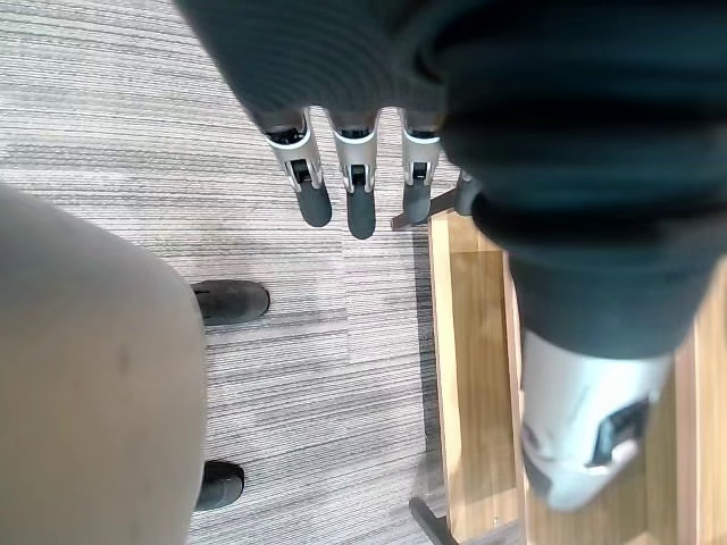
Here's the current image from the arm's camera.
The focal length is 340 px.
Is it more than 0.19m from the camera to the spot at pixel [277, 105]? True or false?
false
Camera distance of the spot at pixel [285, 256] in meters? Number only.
0.559
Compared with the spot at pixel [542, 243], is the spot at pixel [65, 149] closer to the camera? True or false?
false
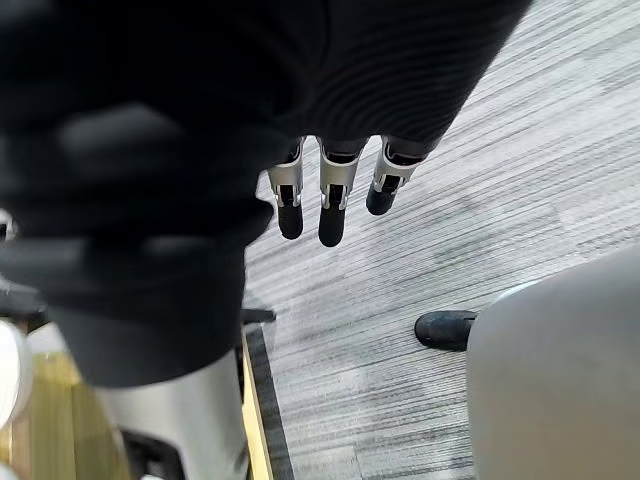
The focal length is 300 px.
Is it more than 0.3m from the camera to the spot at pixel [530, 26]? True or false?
true
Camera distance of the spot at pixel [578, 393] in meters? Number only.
0.114
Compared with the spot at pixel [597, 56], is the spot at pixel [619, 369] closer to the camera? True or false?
true
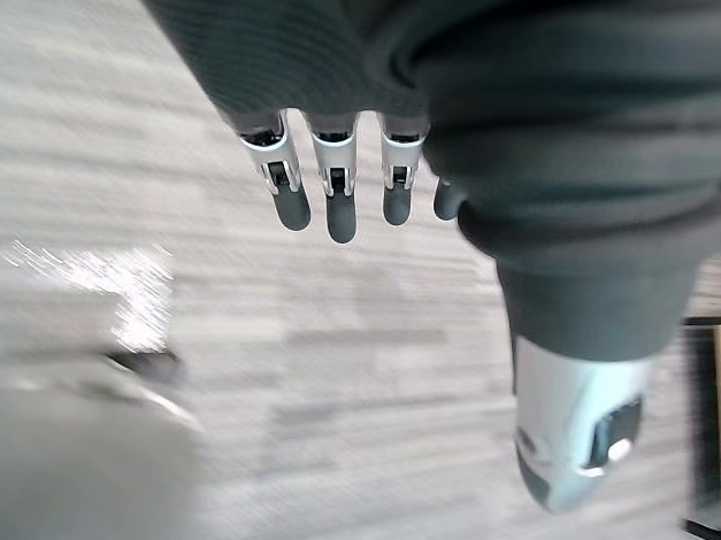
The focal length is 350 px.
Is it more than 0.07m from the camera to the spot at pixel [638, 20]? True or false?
false
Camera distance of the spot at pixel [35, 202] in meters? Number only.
0.469
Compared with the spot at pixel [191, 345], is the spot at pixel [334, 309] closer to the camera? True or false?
false
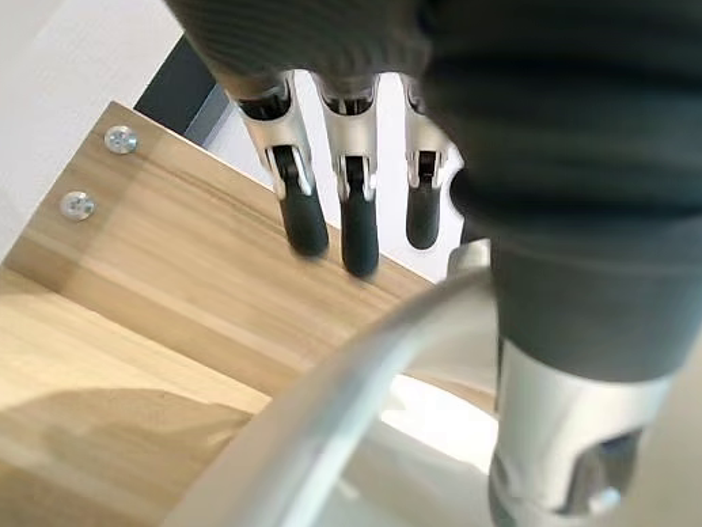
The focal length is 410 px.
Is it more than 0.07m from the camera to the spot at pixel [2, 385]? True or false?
true
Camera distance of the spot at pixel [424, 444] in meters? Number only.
0.140
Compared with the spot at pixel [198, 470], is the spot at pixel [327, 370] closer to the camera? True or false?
true
